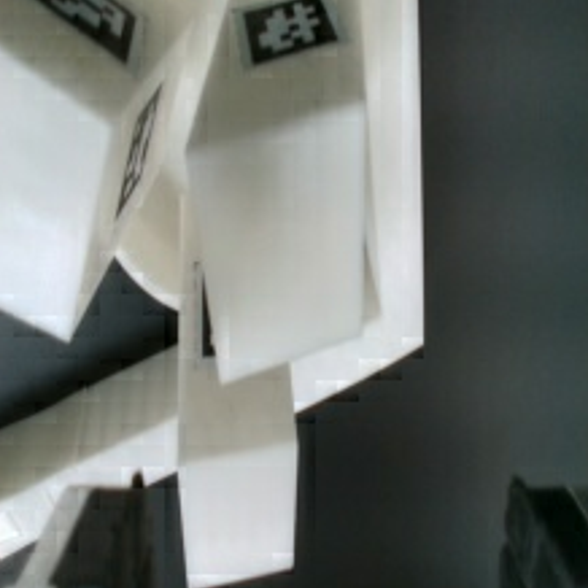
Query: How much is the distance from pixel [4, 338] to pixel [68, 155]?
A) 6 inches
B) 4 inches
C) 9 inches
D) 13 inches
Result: A)
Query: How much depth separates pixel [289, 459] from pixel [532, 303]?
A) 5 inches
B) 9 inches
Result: A)
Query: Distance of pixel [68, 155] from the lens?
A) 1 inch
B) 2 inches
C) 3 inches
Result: C)
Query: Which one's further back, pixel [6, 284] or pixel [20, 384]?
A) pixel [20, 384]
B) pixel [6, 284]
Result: A)
